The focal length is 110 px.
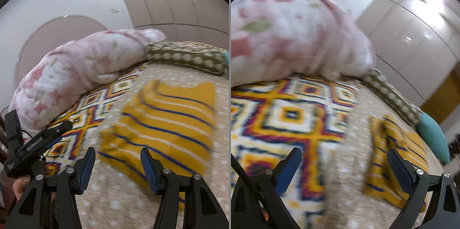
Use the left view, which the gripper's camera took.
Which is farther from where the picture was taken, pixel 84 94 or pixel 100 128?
pixel 84 94

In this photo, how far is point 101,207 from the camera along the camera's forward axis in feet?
0.46

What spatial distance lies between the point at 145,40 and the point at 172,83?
34.6 cm

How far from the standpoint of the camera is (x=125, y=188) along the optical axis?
0.16 m

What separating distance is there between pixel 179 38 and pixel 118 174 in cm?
210.7

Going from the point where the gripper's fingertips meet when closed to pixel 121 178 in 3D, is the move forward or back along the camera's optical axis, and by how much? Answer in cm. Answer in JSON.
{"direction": "forward", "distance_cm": 5.1}

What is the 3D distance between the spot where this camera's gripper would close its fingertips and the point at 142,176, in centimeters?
8.3

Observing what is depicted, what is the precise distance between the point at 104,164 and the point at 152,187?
0.540 ft

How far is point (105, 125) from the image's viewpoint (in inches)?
11.60

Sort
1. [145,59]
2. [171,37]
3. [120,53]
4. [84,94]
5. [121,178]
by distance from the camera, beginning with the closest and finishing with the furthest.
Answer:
[121,178]
[120,53]
[84,94]
[145,59]
[171,37]

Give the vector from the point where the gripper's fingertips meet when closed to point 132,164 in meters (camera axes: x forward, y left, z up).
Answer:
(0.050, -0.029, -0.045)

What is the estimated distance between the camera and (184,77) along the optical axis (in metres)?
0.34

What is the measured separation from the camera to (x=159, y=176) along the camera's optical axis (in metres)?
0.07

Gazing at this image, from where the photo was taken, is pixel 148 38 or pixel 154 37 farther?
pixel 154 37

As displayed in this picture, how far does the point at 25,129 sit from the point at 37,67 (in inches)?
10.64

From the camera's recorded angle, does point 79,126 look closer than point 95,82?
Yes

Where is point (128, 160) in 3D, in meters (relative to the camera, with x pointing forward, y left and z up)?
(0.183, -0.025, -0.083)

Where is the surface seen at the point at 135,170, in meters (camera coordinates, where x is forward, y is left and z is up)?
(0.170, -0.038, -0.099)

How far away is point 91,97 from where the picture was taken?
446mm

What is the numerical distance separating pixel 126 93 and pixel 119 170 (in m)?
0.26

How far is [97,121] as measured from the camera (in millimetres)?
322

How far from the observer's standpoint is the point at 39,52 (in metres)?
0.79

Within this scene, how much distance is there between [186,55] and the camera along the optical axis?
1.130 ft

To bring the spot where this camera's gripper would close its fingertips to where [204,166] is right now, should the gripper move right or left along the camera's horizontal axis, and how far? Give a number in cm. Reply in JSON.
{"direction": "right", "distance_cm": 12.7}

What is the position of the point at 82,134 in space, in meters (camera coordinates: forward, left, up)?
(0.309, 0.095, -0.058)

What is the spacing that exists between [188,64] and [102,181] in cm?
54.1

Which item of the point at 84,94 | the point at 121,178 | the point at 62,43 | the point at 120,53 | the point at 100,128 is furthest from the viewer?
the point at 62,43
